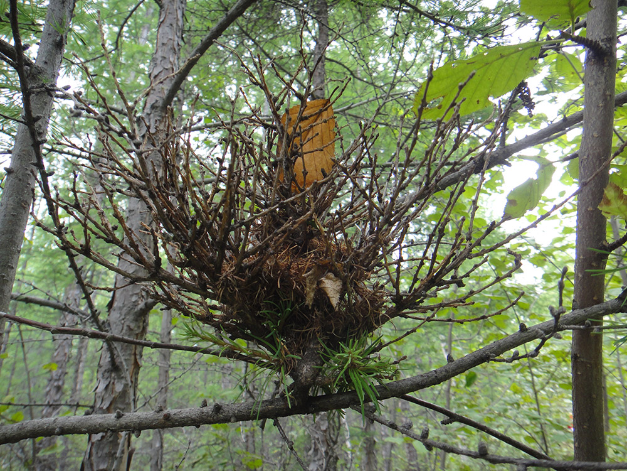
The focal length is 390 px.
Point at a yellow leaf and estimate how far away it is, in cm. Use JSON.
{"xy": [310, 141], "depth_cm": 31.2}
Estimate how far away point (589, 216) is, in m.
0.269
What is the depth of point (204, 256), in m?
0.252
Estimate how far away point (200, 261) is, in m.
0.254
